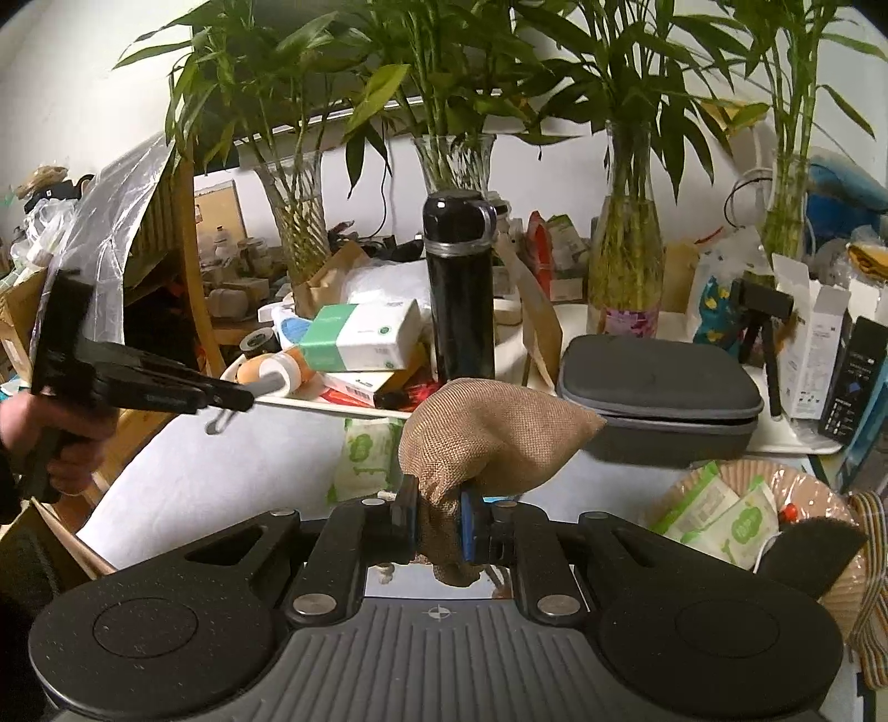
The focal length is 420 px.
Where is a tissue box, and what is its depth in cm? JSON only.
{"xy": [349, 337], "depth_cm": 47.3}
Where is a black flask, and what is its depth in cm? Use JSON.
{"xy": [458, 219], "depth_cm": 34.7}
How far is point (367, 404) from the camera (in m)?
0.497
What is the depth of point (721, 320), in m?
0.439
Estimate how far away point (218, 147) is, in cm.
48.0
